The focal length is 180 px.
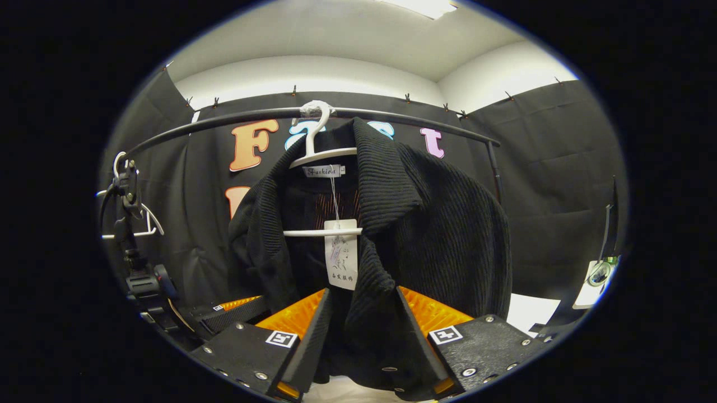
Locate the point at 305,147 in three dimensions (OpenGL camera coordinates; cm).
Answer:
(-7.1, 8.5, -21.3)

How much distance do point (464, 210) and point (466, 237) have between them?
27mm

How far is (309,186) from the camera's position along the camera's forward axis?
8.58 inches

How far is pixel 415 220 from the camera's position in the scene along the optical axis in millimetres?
151

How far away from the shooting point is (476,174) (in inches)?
47.11

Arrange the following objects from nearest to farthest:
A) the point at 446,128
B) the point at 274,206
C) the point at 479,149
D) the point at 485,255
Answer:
the point at 485,255 → the point at 274,206 → the point at 446,128 → the point at 479,149

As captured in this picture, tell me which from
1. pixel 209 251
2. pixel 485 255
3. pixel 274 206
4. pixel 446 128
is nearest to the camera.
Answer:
pixel 485 255

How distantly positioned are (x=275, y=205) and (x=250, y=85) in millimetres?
1683

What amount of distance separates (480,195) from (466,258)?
0.213ft

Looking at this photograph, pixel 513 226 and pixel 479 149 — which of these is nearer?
pixel 513 226

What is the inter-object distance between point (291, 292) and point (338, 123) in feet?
3.38

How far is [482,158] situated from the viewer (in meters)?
1.14

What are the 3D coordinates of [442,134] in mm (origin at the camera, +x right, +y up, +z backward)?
(628, 612, -1160)

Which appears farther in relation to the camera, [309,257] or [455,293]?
[309,257]

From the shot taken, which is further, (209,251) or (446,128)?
(209,251)

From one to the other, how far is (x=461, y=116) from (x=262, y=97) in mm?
1665

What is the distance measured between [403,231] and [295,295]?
167mm

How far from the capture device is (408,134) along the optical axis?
1071 millimetres

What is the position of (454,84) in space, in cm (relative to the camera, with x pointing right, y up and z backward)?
(126.6, 184.5, -161.5)

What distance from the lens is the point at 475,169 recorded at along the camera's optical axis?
3.944 feet

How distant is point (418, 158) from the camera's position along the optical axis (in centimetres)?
15.7

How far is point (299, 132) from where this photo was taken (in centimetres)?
90.4

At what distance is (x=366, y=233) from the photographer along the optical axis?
116 mm
